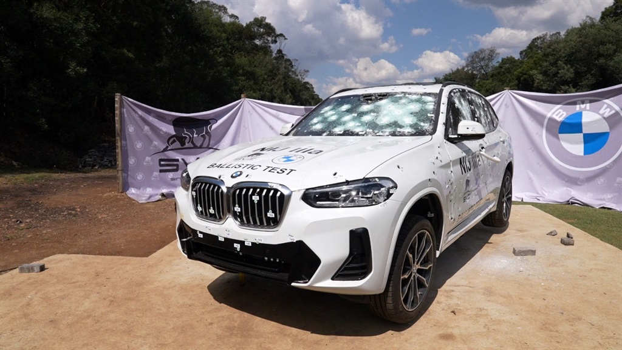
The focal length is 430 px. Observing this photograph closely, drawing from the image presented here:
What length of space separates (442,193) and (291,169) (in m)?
1.33

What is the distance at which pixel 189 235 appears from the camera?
3.33 meters

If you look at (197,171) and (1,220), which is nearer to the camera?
(197,171)

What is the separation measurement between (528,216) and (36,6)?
17.6 m

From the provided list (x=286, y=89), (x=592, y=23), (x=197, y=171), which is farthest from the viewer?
(x=286, y=89)

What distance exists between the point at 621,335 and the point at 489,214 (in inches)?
105

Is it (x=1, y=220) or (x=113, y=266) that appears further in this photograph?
(x=1, y=220)

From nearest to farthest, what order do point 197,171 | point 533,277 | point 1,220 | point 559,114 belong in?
point 197,171
point 533,277
point 1,220
point 559,114

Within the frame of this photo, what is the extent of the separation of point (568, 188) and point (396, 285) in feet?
22.7

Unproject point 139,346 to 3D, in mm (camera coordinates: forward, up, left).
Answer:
(2922, -1178, 1178)

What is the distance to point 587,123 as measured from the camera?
25.6 ft

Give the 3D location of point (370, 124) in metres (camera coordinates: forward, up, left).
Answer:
(4.07, 0.48, -0.57)

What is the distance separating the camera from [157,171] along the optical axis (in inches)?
344

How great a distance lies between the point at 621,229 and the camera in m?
6.11

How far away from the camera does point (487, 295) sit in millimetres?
3709

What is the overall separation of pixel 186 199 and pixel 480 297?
262cm

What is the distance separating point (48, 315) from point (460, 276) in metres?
3.64

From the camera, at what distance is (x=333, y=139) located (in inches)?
151

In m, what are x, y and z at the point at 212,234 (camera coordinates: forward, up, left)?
(3.06, -0.43, 0.71)

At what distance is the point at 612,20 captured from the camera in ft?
146

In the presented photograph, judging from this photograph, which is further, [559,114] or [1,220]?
[559,114]

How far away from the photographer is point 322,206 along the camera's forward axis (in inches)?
108

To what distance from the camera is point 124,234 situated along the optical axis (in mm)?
6094
